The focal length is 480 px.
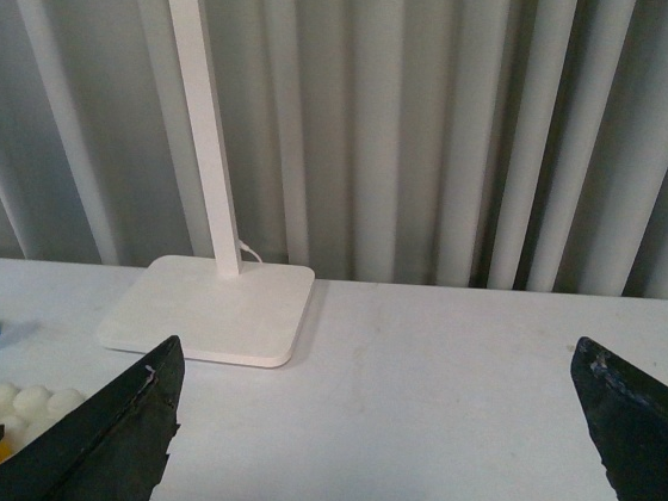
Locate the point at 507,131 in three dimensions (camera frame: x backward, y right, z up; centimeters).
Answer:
(-50.9, 18.7, 12.8)

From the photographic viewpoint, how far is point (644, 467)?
8.0 centimetres

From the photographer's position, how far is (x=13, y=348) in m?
0.468

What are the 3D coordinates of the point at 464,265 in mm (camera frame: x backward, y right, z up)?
(-578, 158, -18)

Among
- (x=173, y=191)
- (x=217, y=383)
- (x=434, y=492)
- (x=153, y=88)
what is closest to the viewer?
(x=434, y=492)

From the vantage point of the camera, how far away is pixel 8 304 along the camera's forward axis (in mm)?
530

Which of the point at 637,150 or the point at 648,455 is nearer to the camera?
the point at 648,455

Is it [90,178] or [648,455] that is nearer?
[648,455]

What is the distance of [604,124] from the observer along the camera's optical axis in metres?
0.495

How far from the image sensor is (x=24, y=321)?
1.649 ft

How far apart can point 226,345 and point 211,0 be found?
0.354m

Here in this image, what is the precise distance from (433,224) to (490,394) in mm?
231

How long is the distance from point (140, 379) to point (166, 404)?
1.0cm

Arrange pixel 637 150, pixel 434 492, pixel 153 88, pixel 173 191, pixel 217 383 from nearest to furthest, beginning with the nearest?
pixel 434 492 → pixel 217 383 → pixel 637 150 → pixel 153 88 → pixel 173 191

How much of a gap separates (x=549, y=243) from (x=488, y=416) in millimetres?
228

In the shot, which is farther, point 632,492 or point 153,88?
point 153,88

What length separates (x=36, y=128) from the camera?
0.582m

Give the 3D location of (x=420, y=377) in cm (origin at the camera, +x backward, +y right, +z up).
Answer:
(-43.5, 7.9, -11.6)

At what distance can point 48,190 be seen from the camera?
629 mm

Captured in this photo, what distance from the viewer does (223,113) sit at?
547 millimetres

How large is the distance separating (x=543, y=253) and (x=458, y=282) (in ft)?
0.343

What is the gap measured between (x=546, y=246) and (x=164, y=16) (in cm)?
48.0

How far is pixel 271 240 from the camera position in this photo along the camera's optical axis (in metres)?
0.626
